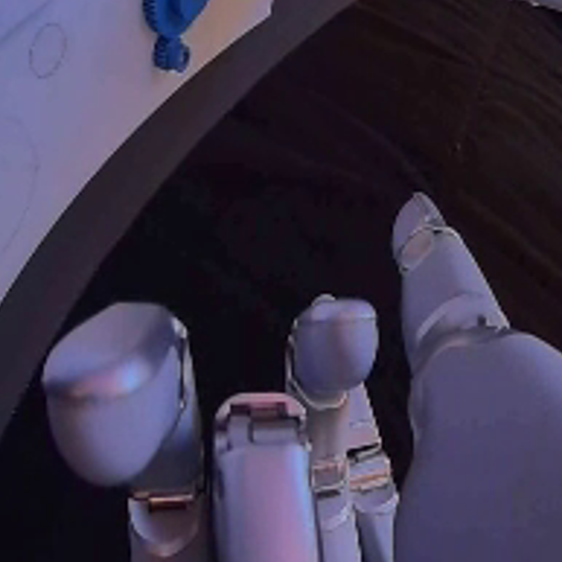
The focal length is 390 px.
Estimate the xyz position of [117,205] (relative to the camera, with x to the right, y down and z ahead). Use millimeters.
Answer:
(-138, -53, 332)

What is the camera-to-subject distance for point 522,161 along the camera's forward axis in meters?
1.106

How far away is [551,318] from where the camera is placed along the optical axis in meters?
0.822

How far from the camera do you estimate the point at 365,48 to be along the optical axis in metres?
1.178

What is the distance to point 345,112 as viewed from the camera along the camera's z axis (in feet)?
3.296

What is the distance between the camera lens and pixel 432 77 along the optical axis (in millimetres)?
1194

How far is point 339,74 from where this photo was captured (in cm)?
108.1

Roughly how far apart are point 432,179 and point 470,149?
0.215 metres

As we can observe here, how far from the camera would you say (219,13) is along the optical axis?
0.324 m

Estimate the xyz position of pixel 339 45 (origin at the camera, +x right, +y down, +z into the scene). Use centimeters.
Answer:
(13.9, -58.0, 115.4)

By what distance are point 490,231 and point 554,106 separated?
93.1cm

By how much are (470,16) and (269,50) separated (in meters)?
1.570

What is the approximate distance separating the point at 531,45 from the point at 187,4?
2.060m

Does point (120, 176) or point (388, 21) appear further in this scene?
point (388, 21)

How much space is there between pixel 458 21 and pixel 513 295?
45.49 inches

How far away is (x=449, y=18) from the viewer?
1.470 meters

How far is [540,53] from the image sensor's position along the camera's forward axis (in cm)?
161.8

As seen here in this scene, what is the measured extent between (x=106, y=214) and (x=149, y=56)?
0.335 feet

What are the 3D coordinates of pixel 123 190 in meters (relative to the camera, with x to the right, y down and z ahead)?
(-0.133, -0.062, 0.330)
